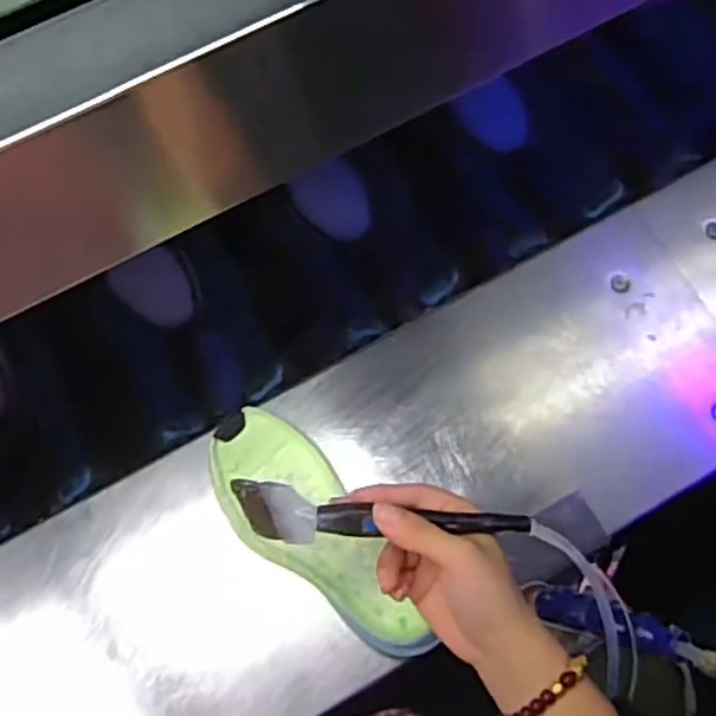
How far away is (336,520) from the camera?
44.1cm

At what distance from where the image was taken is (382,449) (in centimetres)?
64.3

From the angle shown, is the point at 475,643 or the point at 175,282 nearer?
the point at 475,643

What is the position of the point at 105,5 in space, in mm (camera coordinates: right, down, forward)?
(-90, -126, 269)

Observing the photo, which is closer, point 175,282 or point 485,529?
point 485,529

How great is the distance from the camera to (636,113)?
2.574 ft

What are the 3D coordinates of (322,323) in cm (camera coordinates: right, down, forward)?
(-3.6, -3.4, 75.9)

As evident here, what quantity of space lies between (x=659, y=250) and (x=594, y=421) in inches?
7.08

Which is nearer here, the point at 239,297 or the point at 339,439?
the point at 339,439

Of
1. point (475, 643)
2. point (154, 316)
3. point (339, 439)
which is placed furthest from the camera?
point (154, 316)

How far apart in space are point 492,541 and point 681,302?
365 mm

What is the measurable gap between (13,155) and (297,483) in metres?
0.328

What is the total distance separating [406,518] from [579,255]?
37.1 centimetres

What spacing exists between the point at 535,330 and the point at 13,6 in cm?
50.0

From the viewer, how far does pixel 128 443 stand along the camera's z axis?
70.2 cm

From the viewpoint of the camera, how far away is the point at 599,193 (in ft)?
2.556

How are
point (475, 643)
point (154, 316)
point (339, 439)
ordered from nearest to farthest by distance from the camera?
point (475, 643)
point (339, 439)
point (154, 316)

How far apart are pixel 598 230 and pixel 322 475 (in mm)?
340

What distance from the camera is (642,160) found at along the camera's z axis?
789mm

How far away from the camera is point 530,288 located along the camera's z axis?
685mm

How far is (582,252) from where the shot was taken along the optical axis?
0.699 metres

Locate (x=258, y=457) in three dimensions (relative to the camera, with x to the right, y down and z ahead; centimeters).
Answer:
(-8.0, 8.0, 60.9)

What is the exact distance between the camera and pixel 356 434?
0.648 meters
